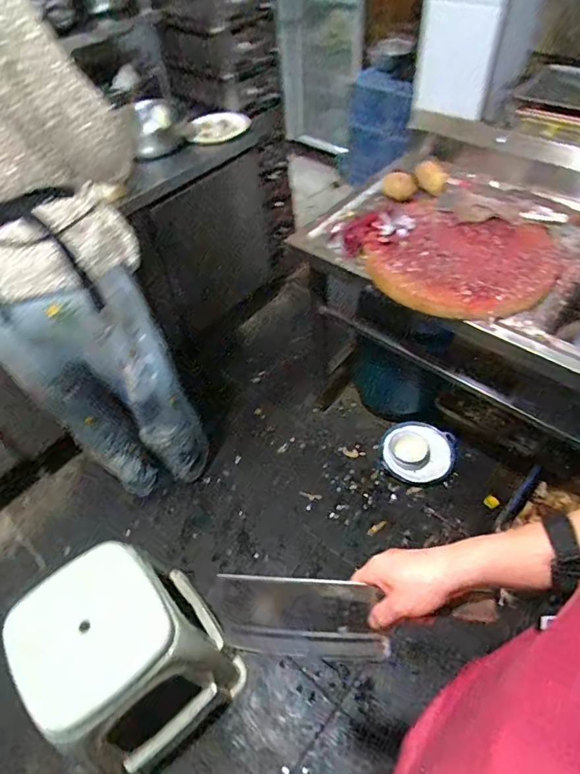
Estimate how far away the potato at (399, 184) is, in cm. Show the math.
Opposite edges: (381, 187), (417, 187)
True span ≈ 9.9 cm
Span in the image = 417 - 381 = 36 px
Focal length ≈ 470 px
Distance = focal length × true span / span in the image = 470 × 9.9 / 36 = 129.2 cm
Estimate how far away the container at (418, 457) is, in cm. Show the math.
Opposite edges: (380, 453), (455, 453)
True span ≈ 26.2 cm
Span in the image = 455 - 380 = 75 px
Distance = focal length × true span / span in the image = 470 × 26.2 / 75 = 164.2 cm
